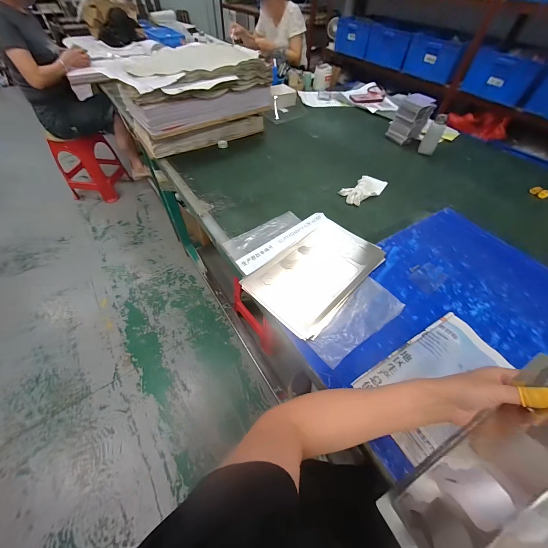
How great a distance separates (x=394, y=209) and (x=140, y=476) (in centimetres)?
131.3

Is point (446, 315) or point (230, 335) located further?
point (230, 335)

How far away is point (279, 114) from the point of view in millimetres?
1100

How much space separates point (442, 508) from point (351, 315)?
287 millimetres

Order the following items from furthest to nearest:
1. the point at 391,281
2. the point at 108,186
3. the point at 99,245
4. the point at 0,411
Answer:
the point at 108,186 → the point at 99,245 → the point at 0,411 → the point at 391,281

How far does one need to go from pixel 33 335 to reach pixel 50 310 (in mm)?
158

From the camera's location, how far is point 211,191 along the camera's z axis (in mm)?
733

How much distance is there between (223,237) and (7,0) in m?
1.922

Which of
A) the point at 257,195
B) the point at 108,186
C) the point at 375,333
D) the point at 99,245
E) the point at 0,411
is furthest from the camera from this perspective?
the point at 108,186

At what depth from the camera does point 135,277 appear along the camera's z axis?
1493 mm

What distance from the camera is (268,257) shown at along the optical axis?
1.912 feet

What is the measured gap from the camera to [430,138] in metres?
0.856

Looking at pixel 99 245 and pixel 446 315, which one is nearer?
pixel 446 315

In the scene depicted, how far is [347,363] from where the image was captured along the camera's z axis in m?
0.434

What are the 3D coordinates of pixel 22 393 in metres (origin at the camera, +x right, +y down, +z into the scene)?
(-1.143, 0.542, 1.088)

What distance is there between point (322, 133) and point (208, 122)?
44.5cm

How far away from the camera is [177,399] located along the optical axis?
1.090 metres

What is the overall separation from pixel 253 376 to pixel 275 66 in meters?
1.499

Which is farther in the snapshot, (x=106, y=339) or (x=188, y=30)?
(x=188, y=30)

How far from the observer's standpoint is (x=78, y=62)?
1392 millimetres

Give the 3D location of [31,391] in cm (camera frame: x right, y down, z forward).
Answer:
(-110.9, 54.0, 109.6)

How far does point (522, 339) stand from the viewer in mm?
474

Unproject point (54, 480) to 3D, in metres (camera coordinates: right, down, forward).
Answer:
(-0.832, 0.780, 0.906)
